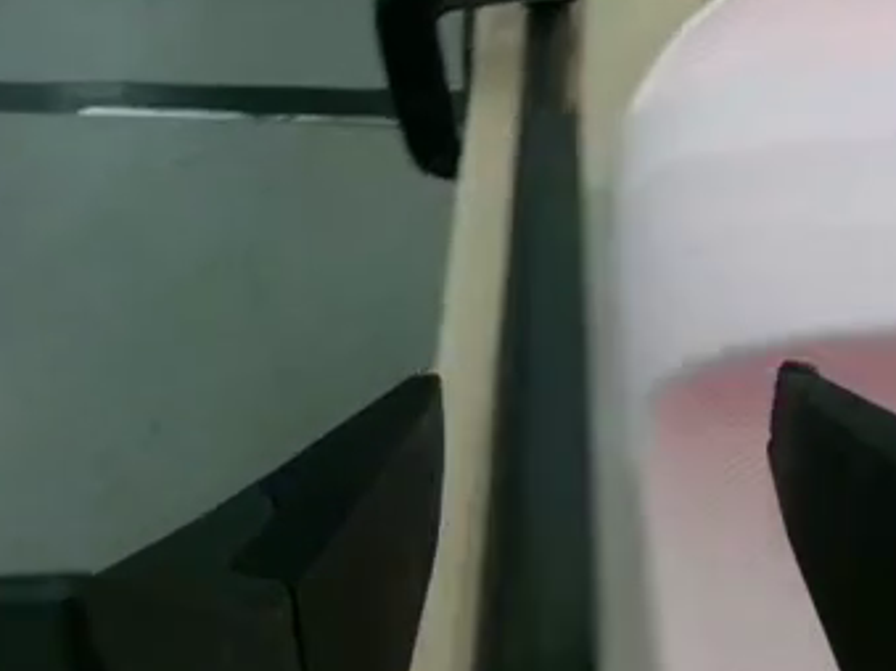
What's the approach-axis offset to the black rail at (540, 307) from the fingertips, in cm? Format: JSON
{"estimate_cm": 22.6}

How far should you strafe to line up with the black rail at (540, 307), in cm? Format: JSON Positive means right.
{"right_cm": -0.3}

